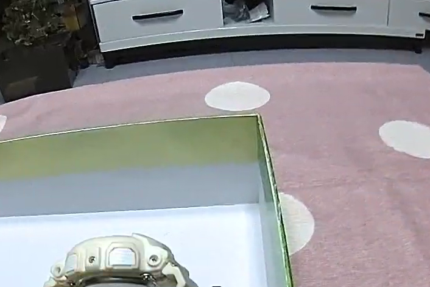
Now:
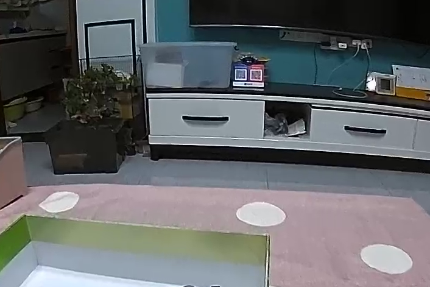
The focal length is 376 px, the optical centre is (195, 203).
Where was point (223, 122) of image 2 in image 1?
[177, 16]
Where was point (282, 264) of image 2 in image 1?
[282, 158]
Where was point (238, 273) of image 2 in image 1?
[224, 176]
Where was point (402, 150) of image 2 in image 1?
[376, 27]
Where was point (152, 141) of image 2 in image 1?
[104, 48]
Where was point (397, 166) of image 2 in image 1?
[372, 44]
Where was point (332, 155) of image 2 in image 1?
[301, 36]
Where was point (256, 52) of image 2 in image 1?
out of view
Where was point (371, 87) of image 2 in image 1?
out of view
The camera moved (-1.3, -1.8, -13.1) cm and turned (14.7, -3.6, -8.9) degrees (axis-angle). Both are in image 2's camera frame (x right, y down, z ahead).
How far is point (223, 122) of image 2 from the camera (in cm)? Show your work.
Match in image 1: (177, 16)
Lens distortion: too large to triangulate
Depth by eye ≈ 187.0 cm
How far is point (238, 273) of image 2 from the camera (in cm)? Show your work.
Match in image 1: (224, 176)
Lens distortion: small
Without the rotation = (224, 176) rotated by (-14.7, 3.6, 8.9) degrees = (245, 280)
Shift in x = 245 - 238 = 7 px, too small to triangulate
Depth by eye ≈ 37.8 cm
